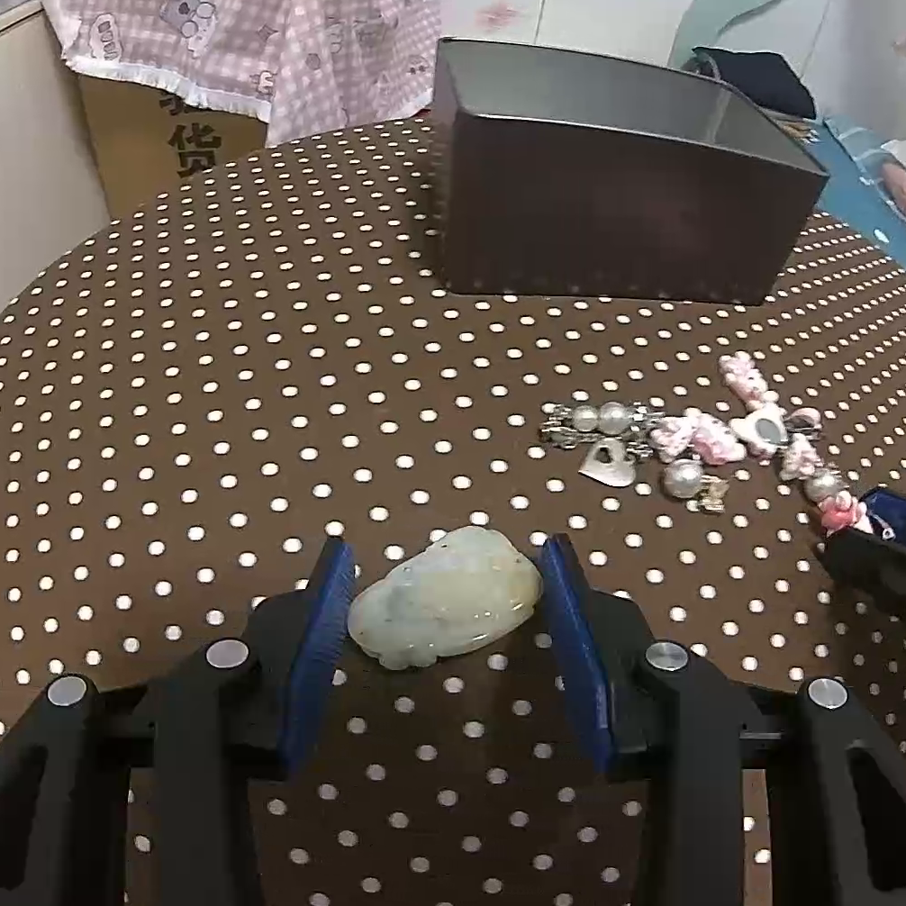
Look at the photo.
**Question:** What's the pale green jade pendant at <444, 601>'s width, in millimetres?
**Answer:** 26 millimetres

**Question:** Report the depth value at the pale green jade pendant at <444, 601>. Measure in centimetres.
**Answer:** 11.7 centimetres

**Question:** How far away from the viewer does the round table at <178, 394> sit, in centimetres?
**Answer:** 15.9 centimetres

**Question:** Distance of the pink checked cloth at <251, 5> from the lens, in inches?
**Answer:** 21.9 inches

